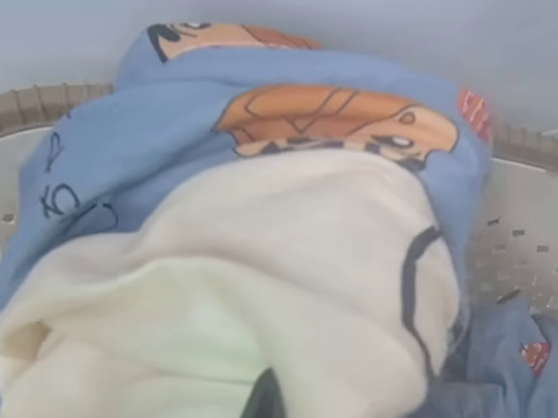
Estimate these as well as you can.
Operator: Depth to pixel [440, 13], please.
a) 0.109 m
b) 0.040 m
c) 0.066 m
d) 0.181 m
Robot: d
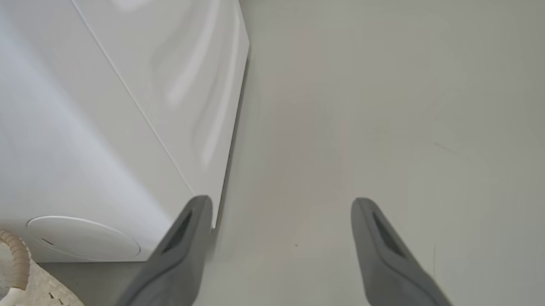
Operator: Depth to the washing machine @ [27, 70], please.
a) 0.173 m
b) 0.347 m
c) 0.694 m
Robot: a
